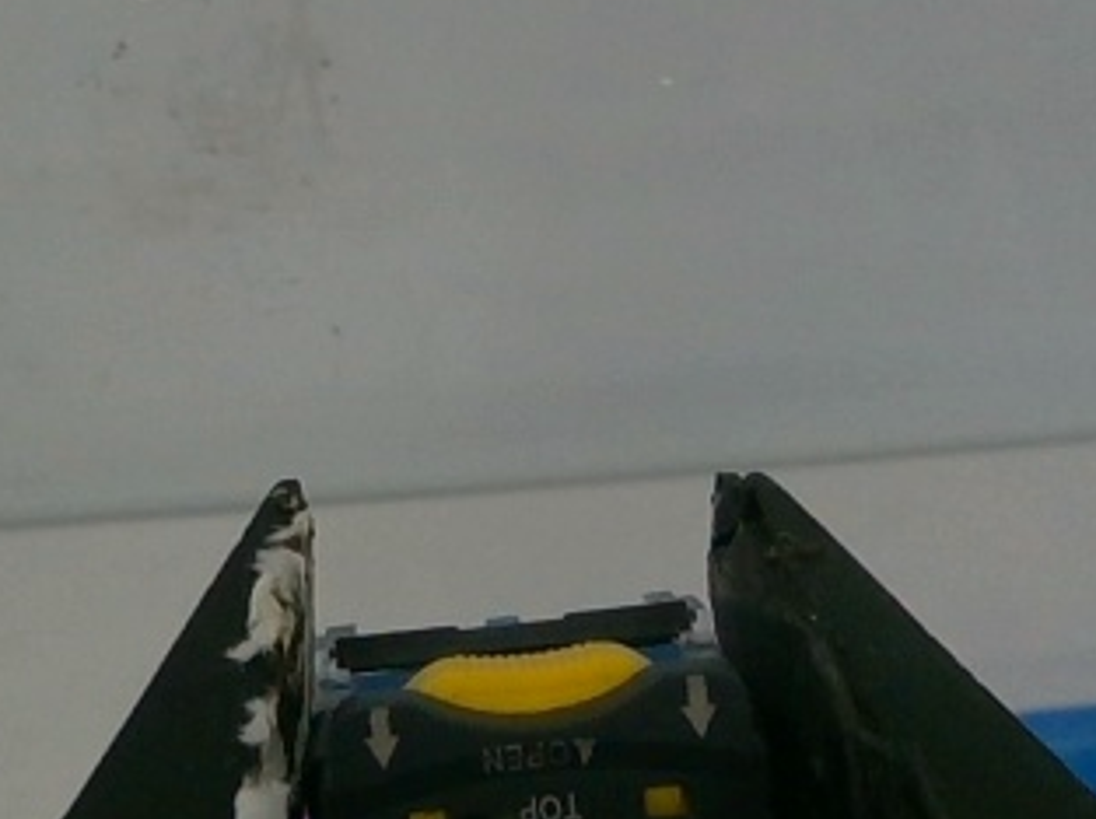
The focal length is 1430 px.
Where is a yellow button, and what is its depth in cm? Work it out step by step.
Location: (551, 680)
Endpoints: (418, 692), (641, 669)
Size in pixels = sqrt((641 - 418)^2 + (692 - 669)^2) = 224 px
Real size: about 1.4 cm
Depth = focal length * real size / size in pixels = 1430 * 1.4 / 224 = 8.9 cm
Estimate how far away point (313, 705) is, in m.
0.087
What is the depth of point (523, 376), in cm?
58.1
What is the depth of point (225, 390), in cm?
58.1
